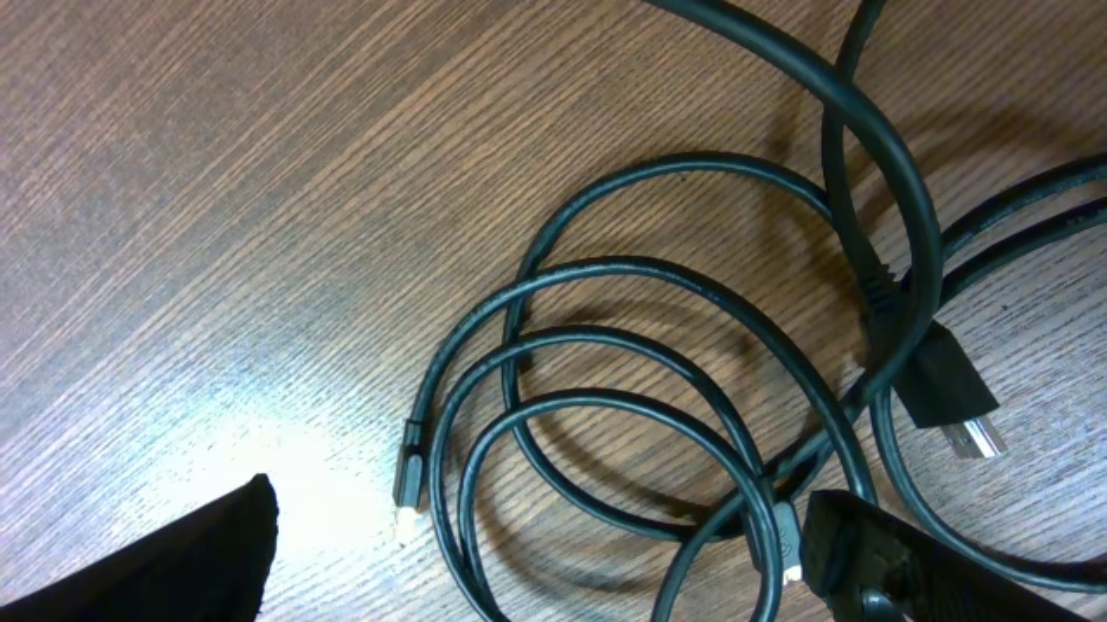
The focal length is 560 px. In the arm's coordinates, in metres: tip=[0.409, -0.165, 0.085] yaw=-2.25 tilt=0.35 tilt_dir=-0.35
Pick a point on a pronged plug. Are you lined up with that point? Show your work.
Pronged plug: pixel (955, 412)
Spot straight below the gripper: (579, 399)
Error right in the image ≈ 0.090 m
Error up in the image ≈ 0.007 m, after correcting for the viewing angle (in raw pixels, the point is below the landing spot)
Image right, in the arm's axes = (cos(yaw), sin(yaw)) = (cos(-2.25), sin(-2.25)) = (-0.628, -0.778)
Image up, in the arm's axes = (-sin(yaw), cos(yaw)) = (0.778, -0.628)
Move = error right × image right + error up × image up = 0.090 × (-0.628, -0.778) + 0.007 × (0.778, -0.628) = (-0.051, -0.074) m
New position = tip + move = (0.409, -0.165) + (-0.051, -0.074) = (0.358, -0.239) m
Distance to move = √((-0.051)² + (-0.074)²) = 0.090 m
Lined up (within 0.02 m)? 0.090 ≥ 0.02, so no
